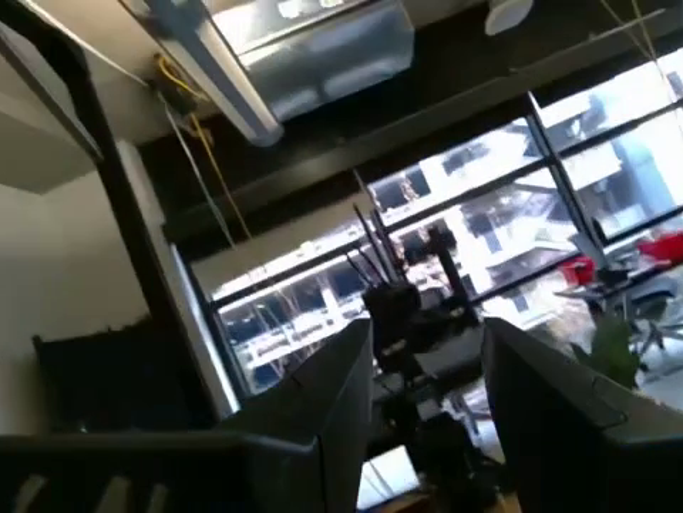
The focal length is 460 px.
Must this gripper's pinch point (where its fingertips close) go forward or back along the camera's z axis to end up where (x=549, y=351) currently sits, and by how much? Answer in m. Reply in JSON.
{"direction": "back", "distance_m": 0.026}

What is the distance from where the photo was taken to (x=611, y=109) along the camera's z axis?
373.1cm

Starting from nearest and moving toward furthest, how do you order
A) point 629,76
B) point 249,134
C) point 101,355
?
1. point 249,134
2. point 101,355
3. point 629,76

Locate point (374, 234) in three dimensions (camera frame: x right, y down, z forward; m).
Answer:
(0.302, -0.189, 3.979)

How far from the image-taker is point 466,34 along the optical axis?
3842 millimetres

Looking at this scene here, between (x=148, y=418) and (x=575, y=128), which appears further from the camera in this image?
(x=575, y=128)

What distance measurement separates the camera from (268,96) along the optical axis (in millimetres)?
3342

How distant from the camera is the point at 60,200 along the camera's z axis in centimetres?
400.3

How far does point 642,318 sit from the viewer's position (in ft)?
10.819

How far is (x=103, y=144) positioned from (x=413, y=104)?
3.380 meters

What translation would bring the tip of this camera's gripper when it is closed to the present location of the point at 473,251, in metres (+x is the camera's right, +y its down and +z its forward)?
(1.110, -0.061, 3.737)

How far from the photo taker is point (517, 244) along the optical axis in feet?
12.399

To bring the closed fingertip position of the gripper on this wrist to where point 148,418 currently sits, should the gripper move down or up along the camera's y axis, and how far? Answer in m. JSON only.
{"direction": "down", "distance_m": 1.037}

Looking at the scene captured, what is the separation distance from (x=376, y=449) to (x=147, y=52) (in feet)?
10.292

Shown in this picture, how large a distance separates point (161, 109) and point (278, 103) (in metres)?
1.090

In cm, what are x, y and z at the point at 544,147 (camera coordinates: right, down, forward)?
(174.8, -93.6, 380.0)

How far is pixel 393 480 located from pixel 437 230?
119.48 inches

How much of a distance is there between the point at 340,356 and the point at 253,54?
10.636 feet

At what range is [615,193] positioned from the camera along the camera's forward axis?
144.39 inches

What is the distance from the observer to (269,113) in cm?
291.8

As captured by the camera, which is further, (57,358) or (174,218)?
(174,218)

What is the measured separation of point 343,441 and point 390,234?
3.922 m

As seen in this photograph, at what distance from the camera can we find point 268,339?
408.9cm

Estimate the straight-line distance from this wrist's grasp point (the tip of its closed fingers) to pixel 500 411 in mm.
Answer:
24

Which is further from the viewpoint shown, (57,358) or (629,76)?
(629,76)

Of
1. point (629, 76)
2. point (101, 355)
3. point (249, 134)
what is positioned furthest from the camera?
point (629, 76)

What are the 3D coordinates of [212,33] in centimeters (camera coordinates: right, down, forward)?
(-50.7, -89.0, 189.7)
